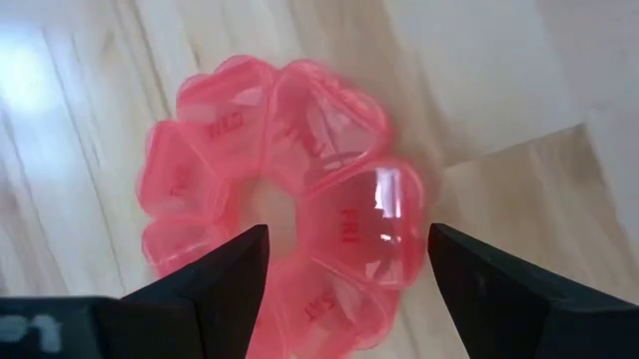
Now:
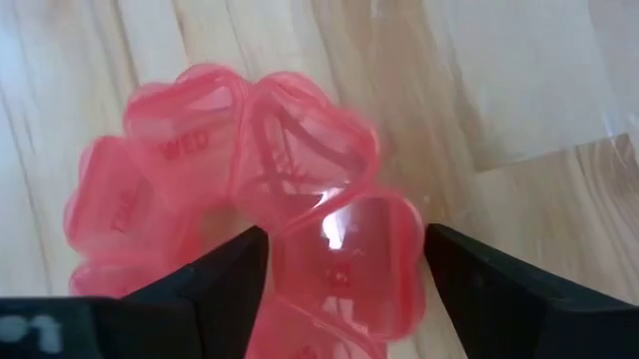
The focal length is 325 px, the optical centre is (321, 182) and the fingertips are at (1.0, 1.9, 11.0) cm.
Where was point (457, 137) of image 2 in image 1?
[430, 138]
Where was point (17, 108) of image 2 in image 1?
[81, 123]
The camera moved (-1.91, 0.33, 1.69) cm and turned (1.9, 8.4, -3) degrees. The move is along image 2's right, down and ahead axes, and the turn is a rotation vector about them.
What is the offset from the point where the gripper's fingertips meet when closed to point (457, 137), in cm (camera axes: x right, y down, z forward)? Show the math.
Match in image 1: (430, 138)
Lens distortion: small
Without the rotation = (430, 138) rotated by (-1.9, -8.4, 3) degrees = (381, 155)
Disparity in x = 381 - 457 = -76 px
Pixels from centre = 381 - 321 = 60 px
Depth = (focal length * move right - pixels from centre * move ahead) / disparity = (325 * (-1.91) - 60 * 1.69) / (-76) = (-620.75 - 101.4) / (-76) = -722.15 / (-76) = 9.5 cm
Right of the camera = (x - centre x) * depth / focal length = (457 - 321) * 9.5 / 325 = 4.0 cm
Down from the camera = (y - centre y) * depth / focal length = (137 - 182) * 9.5 / 325 = -1.3 cm
From the fingertips = (right, down, depth) - fingertips = (4.0, -1.3, 9.5) - (1.0, 1.9, 11.0) = (3.0, -3.2, -1.5) cm
Between the fingers? no
